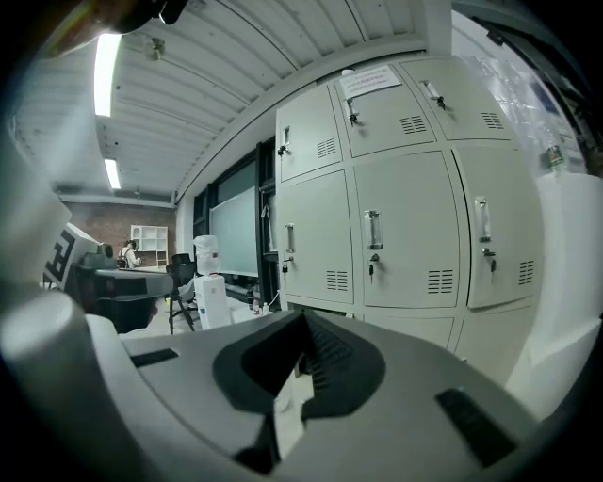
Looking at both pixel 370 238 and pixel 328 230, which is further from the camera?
pixel 328 230

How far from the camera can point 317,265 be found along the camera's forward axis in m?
0.469

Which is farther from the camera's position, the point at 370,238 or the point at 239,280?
the point at 239,280

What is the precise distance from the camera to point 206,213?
2.661m

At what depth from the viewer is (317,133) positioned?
0.463m

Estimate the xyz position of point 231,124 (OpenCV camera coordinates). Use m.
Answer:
(-1.043, -1.690, 1.580)

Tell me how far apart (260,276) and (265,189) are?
3.428 ft

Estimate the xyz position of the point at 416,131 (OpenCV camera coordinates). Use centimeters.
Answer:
(32.7, -32.0, 28.4)

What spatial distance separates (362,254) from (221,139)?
8.221 ft

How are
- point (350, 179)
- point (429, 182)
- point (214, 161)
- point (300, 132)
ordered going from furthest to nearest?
1. point (214, 161)
2. point (300, 132)
3. point (350, 179)
4. point (429, 182)

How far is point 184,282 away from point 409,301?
279.4cm

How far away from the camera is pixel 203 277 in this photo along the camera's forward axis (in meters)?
1.418

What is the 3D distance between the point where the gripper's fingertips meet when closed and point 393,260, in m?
0.340

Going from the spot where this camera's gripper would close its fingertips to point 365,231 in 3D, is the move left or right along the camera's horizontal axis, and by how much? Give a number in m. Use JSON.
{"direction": "right", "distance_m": 0.180}

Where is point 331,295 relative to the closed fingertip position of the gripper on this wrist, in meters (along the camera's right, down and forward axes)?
(0.095, 0.119, 0.335)

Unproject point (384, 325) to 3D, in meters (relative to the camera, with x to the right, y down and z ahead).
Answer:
(0.236, 0.243, 0.349)

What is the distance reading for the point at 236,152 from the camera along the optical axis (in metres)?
1.881

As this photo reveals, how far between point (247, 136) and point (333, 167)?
1874mm

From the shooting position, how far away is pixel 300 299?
509mm

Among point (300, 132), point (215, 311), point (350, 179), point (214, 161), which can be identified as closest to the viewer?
point (350, 179)

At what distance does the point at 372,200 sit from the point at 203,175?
10.545 feet

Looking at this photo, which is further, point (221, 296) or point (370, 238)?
point (221, 296)

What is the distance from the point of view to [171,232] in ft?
10.686

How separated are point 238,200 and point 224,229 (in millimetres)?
616

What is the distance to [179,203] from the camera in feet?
10.670

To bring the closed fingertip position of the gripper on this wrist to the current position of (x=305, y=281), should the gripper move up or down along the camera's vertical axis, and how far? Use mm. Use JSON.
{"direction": "down", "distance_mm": 89}

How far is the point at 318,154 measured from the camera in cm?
46.1
